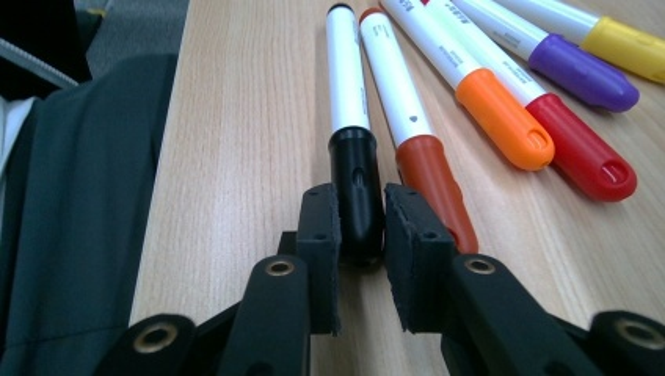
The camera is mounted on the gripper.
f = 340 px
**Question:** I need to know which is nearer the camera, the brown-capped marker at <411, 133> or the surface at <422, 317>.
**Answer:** The surface at <422, 317> is closest.

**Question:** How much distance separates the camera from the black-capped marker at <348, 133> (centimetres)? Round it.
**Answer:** Depth: 11 centimetres.

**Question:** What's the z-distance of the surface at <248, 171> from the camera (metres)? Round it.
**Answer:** Roughly 0.13 metres.

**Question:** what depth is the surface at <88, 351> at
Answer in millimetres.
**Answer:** 153 millimetres from the camera.

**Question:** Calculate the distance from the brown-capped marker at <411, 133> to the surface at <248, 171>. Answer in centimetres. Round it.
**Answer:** Looks like 6 centimetres.

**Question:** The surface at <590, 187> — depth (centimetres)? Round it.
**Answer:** Maybe 13 centimetres.

